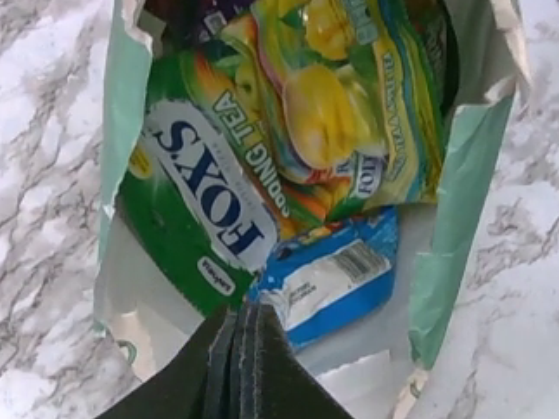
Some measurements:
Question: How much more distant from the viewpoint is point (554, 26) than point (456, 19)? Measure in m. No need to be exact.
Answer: 0.12 m

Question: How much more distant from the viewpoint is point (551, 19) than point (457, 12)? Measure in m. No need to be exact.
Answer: 0.13 m

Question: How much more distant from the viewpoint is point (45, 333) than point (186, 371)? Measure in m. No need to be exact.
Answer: 0.28 m

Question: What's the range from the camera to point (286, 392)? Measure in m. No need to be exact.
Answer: 0.09 m

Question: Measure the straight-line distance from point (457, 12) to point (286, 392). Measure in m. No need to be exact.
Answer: 0.35 m

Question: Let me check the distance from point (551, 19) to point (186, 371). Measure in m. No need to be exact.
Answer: 0.50 m

